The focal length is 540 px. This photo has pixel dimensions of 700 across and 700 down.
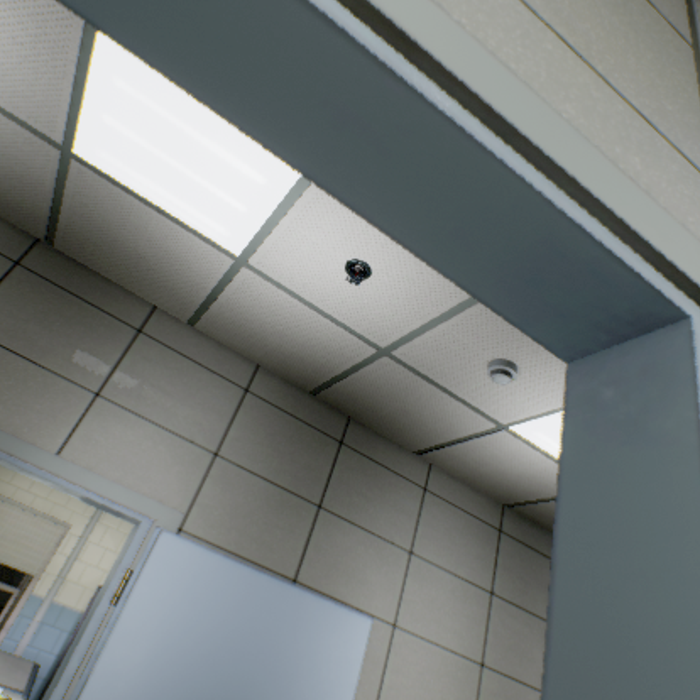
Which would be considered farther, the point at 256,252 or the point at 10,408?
the point at 10,408

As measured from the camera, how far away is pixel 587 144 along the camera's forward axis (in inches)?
26.2

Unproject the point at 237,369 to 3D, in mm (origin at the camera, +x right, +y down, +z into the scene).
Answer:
(-787, 119, 3846)

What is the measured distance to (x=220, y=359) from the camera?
380 centimetres

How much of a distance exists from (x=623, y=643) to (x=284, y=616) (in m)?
3.08

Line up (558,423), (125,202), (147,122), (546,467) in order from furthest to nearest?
(546,467) > (558,423) > (125,202) > (147,122)

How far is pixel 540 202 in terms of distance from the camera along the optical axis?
619mm

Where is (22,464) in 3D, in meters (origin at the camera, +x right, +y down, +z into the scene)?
(-1.77, 0.60, 3.02)

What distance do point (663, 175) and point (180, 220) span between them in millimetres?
2506

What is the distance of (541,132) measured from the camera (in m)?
0.61

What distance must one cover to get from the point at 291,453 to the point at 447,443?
1.16 meters

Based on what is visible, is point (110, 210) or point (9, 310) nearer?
point (110, 210)

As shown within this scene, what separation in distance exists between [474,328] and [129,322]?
222 cm

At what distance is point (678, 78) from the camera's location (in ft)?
3.37

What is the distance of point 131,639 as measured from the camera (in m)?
2.94

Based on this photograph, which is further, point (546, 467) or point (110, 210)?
point (546, 467)

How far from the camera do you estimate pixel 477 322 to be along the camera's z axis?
9.14 ft

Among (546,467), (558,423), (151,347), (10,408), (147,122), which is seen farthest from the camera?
(546,467)

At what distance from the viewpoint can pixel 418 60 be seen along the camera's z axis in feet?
1.81

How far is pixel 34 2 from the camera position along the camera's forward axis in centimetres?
200

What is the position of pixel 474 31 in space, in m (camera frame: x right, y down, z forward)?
(0.16, -0.40, 0.65)

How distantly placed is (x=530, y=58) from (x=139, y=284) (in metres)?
3.22

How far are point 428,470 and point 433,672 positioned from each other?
1.35m
